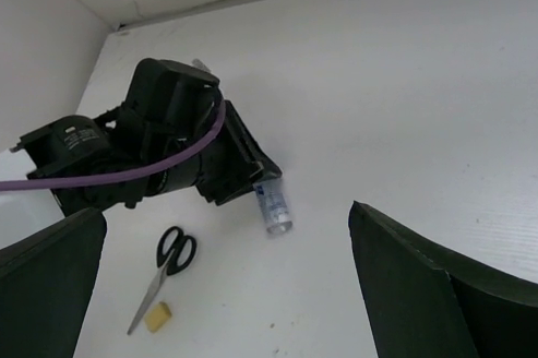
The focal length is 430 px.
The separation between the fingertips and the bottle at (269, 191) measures 15.0 inches.
